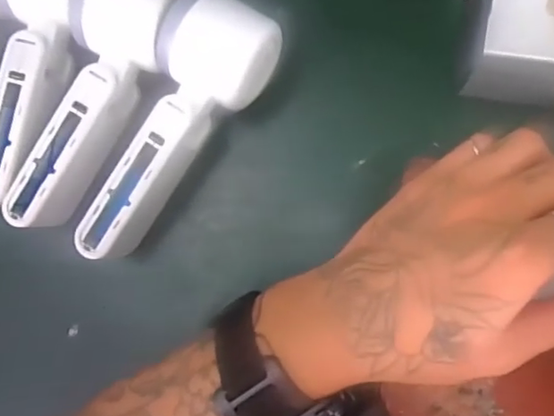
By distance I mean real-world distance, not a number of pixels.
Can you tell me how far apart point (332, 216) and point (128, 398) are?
0.158 m

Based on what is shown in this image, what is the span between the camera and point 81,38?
322 mm

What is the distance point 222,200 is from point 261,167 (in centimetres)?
3.2

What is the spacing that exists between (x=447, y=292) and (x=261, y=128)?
16.8cm

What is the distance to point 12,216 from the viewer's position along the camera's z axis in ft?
1.054

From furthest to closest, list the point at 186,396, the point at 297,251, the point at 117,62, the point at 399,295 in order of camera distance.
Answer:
the point at 297,251
the point at 117,62
the point at 186,396
the point at 399,295

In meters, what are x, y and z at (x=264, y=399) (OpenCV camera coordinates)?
(-0.005, 0.083, 0.249)

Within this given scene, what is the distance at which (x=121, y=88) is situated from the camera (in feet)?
1.076

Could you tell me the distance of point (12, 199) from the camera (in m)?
0.323

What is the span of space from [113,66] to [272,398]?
201 mm

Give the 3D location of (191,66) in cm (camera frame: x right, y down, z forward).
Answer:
(-4.6, -7.9, 30.7)

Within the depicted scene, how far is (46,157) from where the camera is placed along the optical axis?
32.4cm

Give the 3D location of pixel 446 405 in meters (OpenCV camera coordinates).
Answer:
(0.086, 0.099, 0.278)

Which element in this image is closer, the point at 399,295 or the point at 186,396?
the point at 399,295

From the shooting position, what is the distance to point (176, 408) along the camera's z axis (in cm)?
26.1

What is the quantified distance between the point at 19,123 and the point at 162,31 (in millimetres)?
96

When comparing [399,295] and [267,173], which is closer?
[399,295]

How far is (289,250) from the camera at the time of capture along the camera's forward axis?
35.4 centimetres

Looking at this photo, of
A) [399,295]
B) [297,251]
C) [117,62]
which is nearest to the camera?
[399,295]

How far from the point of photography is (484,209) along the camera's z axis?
228 mm

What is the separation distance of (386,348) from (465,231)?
61 mm

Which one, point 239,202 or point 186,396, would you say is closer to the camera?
point 186,396

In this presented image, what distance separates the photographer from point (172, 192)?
0.339 m
